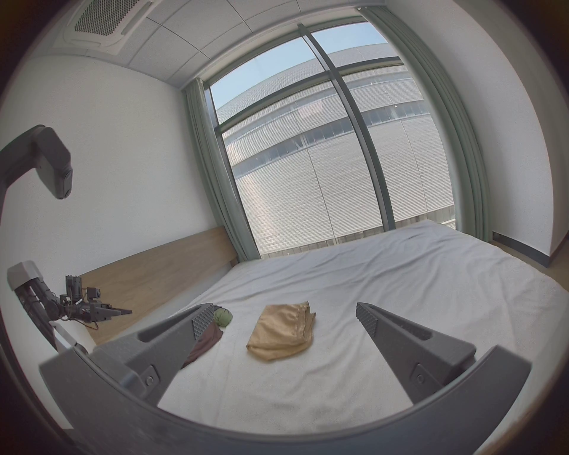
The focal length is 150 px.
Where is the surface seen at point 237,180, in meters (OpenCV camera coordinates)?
(-0.532, -0.536, 1.682)

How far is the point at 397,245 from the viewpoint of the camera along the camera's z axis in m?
0.87

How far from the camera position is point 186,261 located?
44.48 inches

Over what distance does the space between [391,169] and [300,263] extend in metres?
1.13

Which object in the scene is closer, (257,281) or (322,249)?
(257,281)

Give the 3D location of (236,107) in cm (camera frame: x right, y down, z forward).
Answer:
(-56.5, -142.1, 149.6)

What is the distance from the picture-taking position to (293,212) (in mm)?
1557

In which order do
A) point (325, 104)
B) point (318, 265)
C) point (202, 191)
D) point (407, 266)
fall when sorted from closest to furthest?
point (407, 266) → point (318, 265) → point (325, 104) → point (202, 191)

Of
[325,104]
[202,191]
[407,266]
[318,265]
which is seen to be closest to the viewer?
[407,266]

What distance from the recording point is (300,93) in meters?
1.28

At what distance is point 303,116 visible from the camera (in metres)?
1.34

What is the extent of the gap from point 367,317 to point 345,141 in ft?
5.19

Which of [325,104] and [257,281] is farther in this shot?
[325,104]

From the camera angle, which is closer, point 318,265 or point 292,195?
point 318,265

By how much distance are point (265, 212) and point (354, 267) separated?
3.578 feet

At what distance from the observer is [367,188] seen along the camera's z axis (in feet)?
4.33

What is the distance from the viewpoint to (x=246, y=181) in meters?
1.65

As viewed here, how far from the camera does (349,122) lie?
1.24 metres

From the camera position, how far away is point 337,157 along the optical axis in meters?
1.34

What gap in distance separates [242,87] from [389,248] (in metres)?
2.26

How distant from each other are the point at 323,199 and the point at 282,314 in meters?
1.13

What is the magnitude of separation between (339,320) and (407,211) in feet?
4.00

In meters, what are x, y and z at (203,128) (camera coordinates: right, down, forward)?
(-0.931, -1.140, 1.457)
